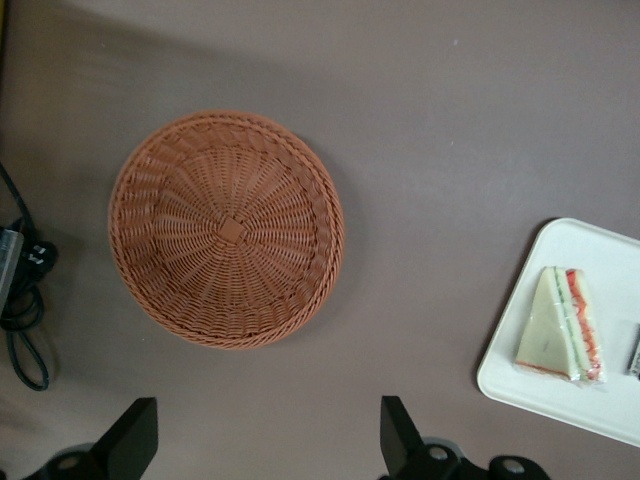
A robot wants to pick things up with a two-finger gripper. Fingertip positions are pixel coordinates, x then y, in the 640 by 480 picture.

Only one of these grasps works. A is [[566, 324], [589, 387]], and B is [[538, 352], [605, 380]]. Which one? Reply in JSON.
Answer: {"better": "B", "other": "slips"}

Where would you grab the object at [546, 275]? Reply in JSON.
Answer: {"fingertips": [[535, 375], [613, 356]]}

